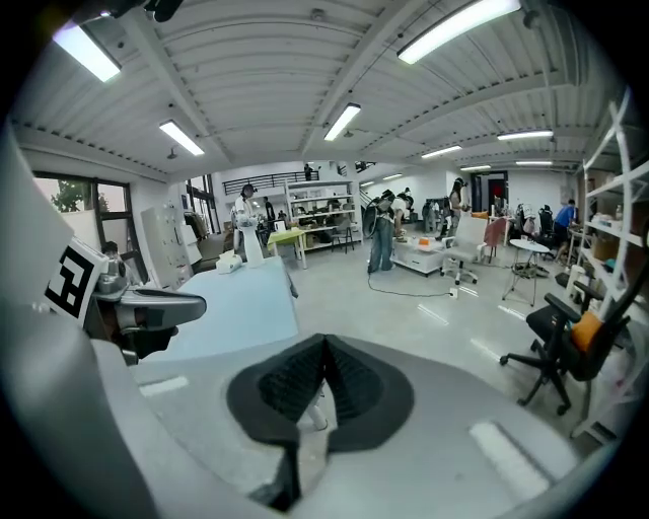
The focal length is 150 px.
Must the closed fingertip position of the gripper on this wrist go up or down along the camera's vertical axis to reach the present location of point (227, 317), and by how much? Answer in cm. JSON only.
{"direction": "down", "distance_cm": 12.1}

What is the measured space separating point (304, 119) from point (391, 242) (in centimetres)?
284.4

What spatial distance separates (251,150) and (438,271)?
491.6 centimetres

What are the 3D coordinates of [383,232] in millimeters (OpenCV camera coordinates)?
(929, -423, 2321)

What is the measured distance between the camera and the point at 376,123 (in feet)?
8.455

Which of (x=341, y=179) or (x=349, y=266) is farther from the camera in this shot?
(x=341, y=179)

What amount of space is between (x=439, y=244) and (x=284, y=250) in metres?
3.358

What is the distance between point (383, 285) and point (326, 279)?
0.911m

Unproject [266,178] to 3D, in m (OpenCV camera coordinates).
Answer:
(-2.361, -3.215, 5.483)

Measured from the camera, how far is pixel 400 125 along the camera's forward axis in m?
2.585

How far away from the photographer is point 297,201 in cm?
370.4

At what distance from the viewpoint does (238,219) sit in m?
0.723

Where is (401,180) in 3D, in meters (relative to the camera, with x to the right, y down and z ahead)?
(2.910, -3.014, 5.155)

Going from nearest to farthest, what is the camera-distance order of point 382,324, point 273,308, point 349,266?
point 273,308 → point 382,324 → point 349,266

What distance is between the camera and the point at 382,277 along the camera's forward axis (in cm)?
227.9

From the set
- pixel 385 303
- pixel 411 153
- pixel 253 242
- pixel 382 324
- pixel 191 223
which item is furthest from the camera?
pixel 411 153

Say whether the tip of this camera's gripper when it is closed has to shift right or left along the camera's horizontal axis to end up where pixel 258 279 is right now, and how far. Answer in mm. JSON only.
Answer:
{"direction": "left", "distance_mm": 299}

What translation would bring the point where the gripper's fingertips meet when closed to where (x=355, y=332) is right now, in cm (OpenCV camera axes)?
(27.8, 61.3, 118.1)

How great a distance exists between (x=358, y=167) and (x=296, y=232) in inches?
185.30

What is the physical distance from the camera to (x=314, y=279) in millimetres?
2517

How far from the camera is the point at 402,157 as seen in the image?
4612 millimetres

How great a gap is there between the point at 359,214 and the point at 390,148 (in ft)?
7.711

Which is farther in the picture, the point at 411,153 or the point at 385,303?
the point at 411,153

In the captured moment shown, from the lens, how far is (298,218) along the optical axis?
149.43 inches

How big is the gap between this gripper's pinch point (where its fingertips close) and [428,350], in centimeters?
133.8

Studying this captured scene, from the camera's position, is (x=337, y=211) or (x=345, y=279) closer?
(x=345, y=279)

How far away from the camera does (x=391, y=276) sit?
225.6cm
